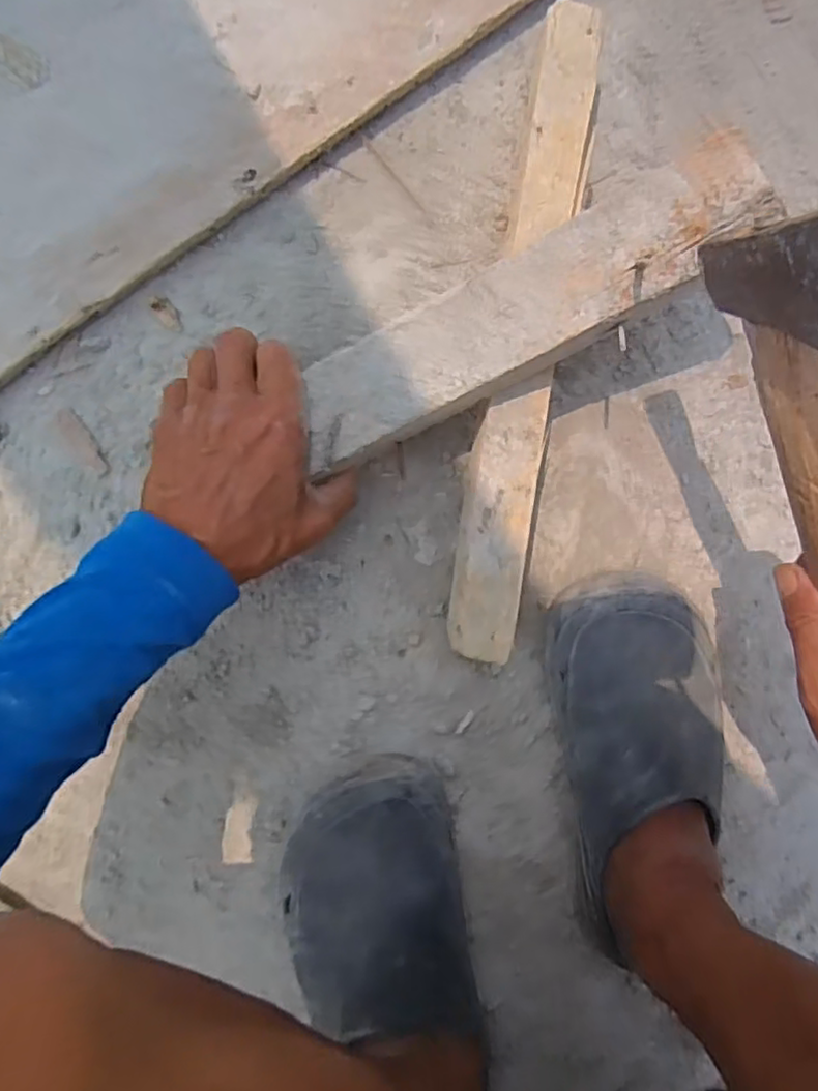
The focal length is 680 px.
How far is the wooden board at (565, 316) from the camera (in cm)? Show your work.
Edges: (309, 438), (762, 173)
True size ≈ 27.4 cm
Apparent size = √((762 − 309)² + (438 − 173)²) = 525 px
Depth = focal length × true size / apparent size = 680 × 27.4 / 525 = 35.5 cm
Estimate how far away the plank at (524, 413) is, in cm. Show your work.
Edges: (578, 3), (475, 662)
True size ≈ 38.9 cm
Apparent size = √((578 − 475)² + (662 − 3)²) = 667 px
Depth = focal length × true size / apparent size = 680 × 38.9 / 667 = 39.7 cm
